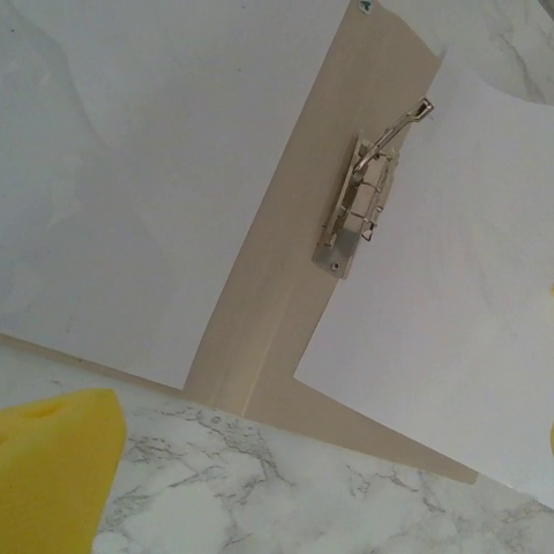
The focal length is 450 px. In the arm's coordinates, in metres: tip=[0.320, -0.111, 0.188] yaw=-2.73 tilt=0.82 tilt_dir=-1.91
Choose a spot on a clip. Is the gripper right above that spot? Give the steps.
Clip: pixel (358, 202)
Where the gripper would land: (144, 343)
Error right in the image ≈ 0.131 m
Error up in the image ≈ 0.090 m
Image right, in the arm's axes = (cos(yaw), sin(yaw)) = (cos(-2.73), sin(-2.73)) = (-0.916, -0.400)
Image up, in the arm's axes = (-sin(yaw), cos(yaw)) = (0.400, -0.916)
Move = error right * image right + error up * image up = 0.131 * (-0.916, -0.400) + 0.090 * (0.400, -0.916) = (-0.084, -0.135) m
Goal = tip + move = (0.320, -0.111) + (-0.084, -0.135) = (0.236, -0.246) m
Length of the move = sqrt((-0.084)^2 + (-0.135)^2) = 0.159 m
Lined up (within 0.02 m)? 0.159 >= 0.02, so no
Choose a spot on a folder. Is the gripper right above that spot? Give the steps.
Folder: pixel (267, 335)
Where the gripper would land: (144, 343)
Error right in the image ≈ 0.071 m
Error up in the image ≈ 0.002 m
Image right, in the arm's axes = (cos(yaw), sin(yaw)) = (cos(-2.73), sin(-2.73)) = (-0.916, -0.400)
Image up, in the arm's axes = (-sin(yaw), cos(yaw)) = (0.400, -0.916)
Move = error right * image right + error up * image up = 0.071 * (-0.916, -0.400) + 0.002 * (0.400, -0.916) = (-0.064, -0.030) m
Goal = tip + move = (0.320, -0.111) + (-0.064, -0.030) = (0.256, -0.141) m
Length of the move = sqrt((-0.064)^2 + (-0.030)^2) = 0.071 m
Lined up (within 0.02 m)? 0.071 >= 0.02, so no
